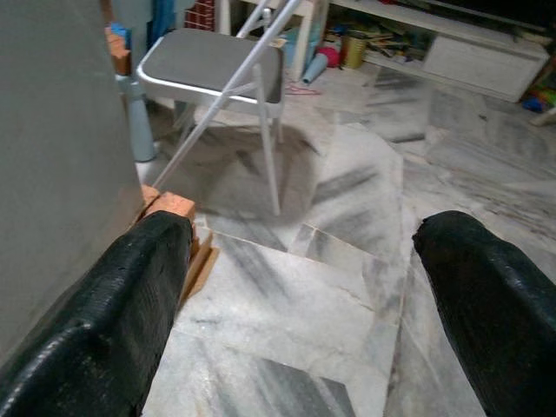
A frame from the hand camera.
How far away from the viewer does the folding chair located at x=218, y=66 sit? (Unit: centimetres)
93.9 centimetres

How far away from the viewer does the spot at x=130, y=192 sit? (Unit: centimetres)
73.5 centimetres

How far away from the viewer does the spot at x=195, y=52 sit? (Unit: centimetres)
97.6 centimetres

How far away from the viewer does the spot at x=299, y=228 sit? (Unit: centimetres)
113.0 centimetres

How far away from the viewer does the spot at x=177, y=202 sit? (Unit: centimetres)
86.8 centimetres

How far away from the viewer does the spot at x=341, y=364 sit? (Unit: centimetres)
85.7 centimetres

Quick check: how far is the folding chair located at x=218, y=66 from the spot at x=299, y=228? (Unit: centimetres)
54.0 centimetres

